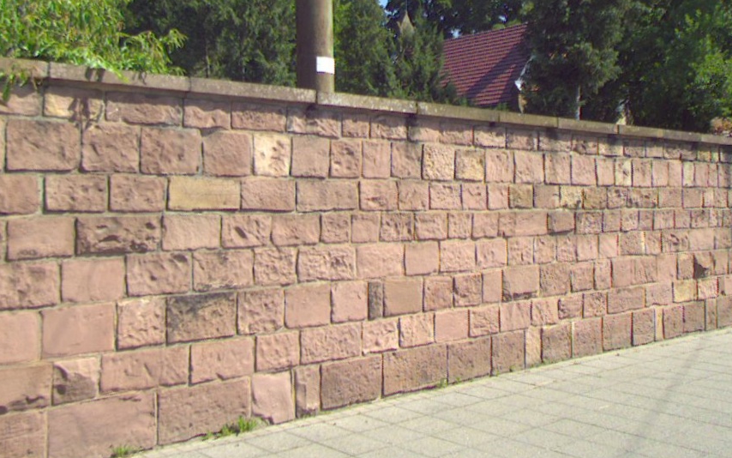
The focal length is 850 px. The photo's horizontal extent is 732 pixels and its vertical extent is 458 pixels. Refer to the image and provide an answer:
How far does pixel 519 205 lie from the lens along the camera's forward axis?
6.70m

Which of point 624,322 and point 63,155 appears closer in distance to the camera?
point 63,155

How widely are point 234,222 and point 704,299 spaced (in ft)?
18.8

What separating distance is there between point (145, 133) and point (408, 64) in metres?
25.7

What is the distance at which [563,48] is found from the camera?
18243 millimetres

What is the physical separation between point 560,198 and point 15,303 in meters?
4.50

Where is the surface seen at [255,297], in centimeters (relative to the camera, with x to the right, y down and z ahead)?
(-65, 38, 499)

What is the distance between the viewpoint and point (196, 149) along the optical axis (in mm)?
4711

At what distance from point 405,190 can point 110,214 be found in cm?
217

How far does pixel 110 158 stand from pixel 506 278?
3333 millimetres

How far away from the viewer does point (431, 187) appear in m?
6.01

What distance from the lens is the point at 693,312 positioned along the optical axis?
864 cm

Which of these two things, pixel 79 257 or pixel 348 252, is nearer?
pixel 79 257

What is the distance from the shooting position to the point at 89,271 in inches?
168

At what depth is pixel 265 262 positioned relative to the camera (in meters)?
5.03

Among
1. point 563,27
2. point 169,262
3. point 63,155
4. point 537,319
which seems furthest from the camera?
point 563,27

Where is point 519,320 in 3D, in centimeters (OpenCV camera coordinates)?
(118, 67, 669)

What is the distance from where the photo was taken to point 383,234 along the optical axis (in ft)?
18.7

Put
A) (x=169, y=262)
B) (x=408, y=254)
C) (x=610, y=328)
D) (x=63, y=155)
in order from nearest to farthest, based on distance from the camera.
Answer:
(x=63, y=155), (x=169, y=262), (x=408, y=254), (x=610, y=328)

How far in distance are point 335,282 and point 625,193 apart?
3.51m

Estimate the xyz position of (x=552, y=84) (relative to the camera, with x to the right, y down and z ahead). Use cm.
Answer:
(398, -300, 1838)

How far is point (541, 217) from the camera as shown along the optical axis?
690 centimetres

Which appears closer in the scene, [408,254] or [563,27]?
[408,254]
